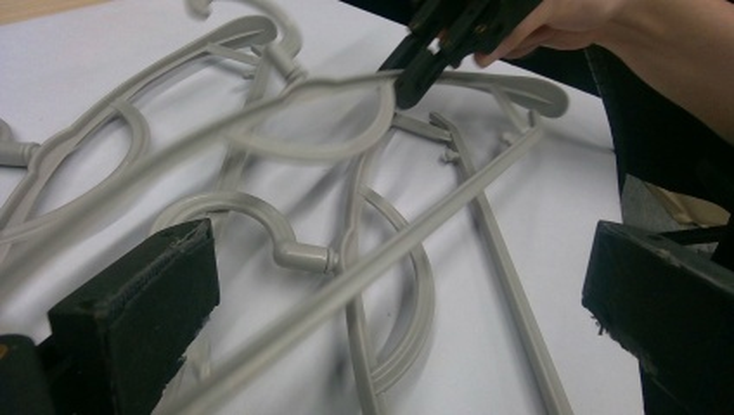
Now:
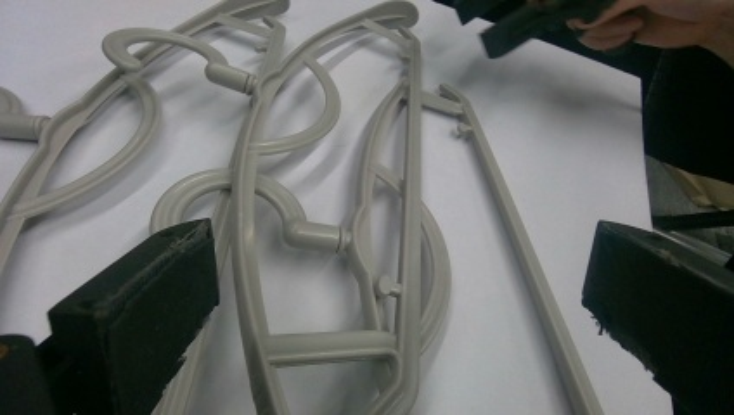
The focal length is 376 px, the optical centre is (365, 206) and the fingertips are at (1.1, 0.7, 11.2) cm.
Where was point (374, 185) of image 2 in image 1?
[363, 209]
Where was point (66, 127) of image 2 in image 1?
[56, 153]
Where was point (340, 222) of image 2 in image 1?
[328, 244]
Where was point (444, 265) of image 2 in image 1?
[428, 287]
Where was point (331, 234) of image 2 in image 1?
[319, 255]
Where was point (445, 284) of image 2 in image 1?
[429, 307]
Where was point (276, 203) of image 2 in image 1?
[267, 224]
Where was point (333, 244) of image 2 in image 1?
[321, 265]
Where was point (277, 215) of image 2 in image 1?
[268, 236]
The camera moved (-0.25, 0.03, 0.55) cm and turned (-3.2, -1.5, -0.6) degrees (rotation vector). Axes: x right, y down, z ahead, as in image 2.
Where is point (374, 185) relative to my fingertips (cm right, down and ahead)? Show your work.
Match in image 1: (363, 209)
Lens distortion: small
Corrected for the turn = (363, 209) rotated by (3.2, 1.5, 0.6) degrees = (373, 188)
Shift in y = 188 - 185 = 3 px, too small to triangulate
Depth by eye: about 22.7 cm
Right of the camera = (x - centre x) * depth / focal length = (374 - 365) * 22.7 / 376 = 0.5 cm
Down from the camera = (y - centre y) * depth / focal length = (185 - 206) * 22.7 / 376 = -1.3 cm
Offset = (right, down, depth) - fingertips = (0.5, -1.3, 22.7) - (1.1, 0.7, 11.2) = (-0.6, -2.0, 11.5) cm
Is that point where the fingertips would close? no
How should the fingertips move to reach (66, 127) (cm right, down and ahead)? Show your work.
Match in image 1: (56, 153)
Lens distortion: small
Corrected for the turn = (56, 153) rotated by (3.2, 1.5, 0.6) degrees = (70, 130)
Shift in x = 70 - 66 = 4 px, too small to triangulate
Depth by eye: about 20.1 cm
Right of the camera: about -16.2 cm
Down from the camera: about -4.3 cm
Offset = (right, down, depth) - fingertips = (-16.2, -4.3, 20.1) - (1.1, 0.7, 11.2) = (-17.3, -5.0, 8.9) cm
Is that point where the fingertips would close? no
